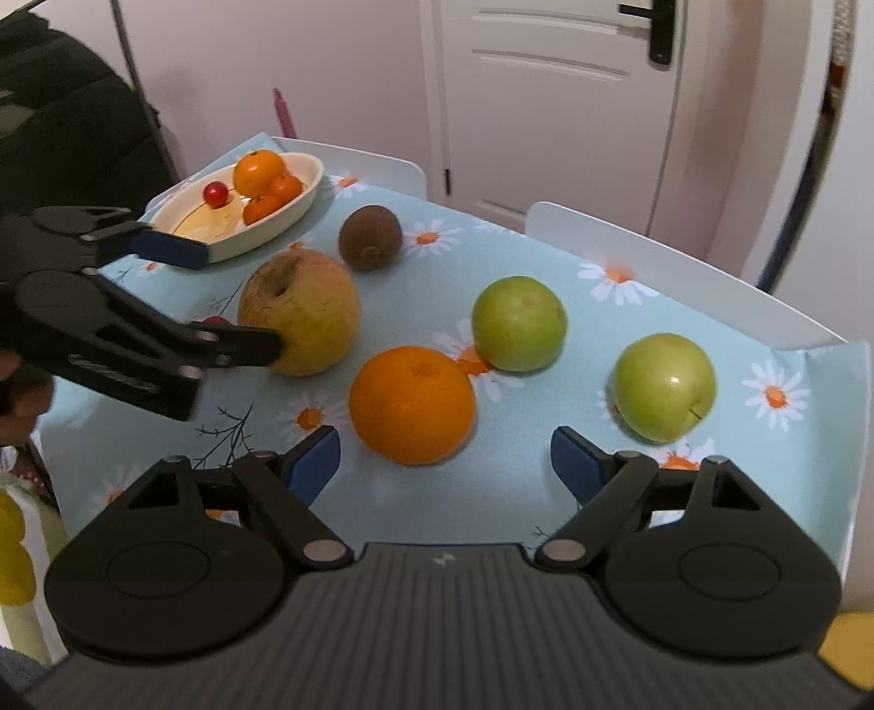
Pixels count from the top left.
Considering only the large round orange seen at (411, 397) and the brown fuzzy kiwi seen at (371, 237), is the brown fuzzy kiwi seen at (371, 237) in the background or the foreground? The background
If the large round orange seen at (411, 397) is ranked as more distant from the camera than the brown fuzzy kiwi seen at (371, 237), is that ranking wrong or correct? Wrong
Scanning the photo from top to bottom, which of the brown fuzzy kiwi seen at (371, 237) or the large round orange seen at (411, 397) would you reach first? The brown fuzzy kiwi
